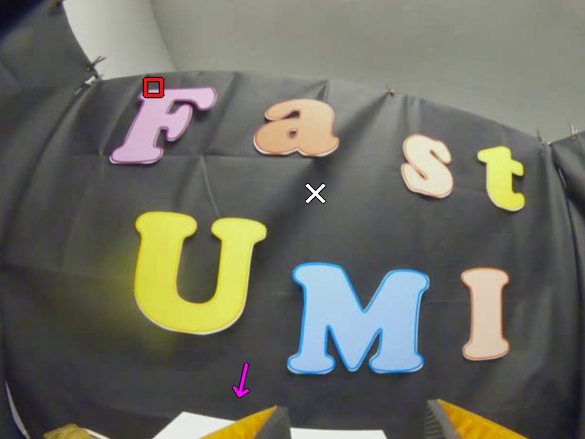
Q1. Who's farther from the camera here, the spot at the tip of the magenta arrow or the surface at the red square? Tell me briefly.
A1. The farther one is the surface at the red square.

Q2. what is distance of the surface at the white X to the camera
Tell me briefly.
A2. Looks like 87.1 centimetres.

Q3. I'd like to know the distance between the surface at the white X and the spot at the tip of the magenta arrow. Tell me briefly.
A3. About 64.3 centimetres apart.

